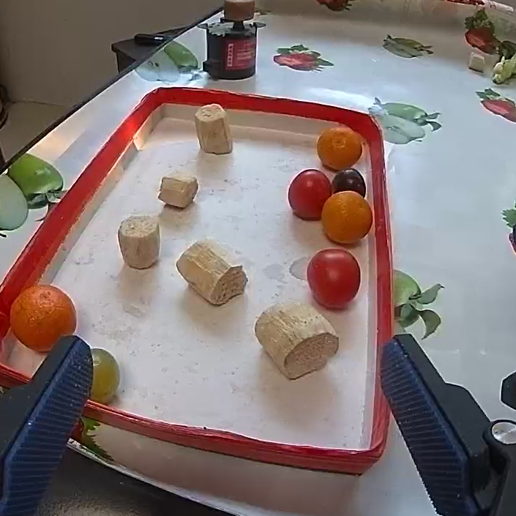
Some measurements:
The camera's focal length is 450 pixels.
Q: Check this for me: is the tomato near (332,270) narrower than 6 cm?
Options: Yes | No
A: Yes
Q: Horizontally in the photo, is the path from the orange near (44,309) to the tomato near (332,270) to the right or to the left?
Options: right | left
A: right
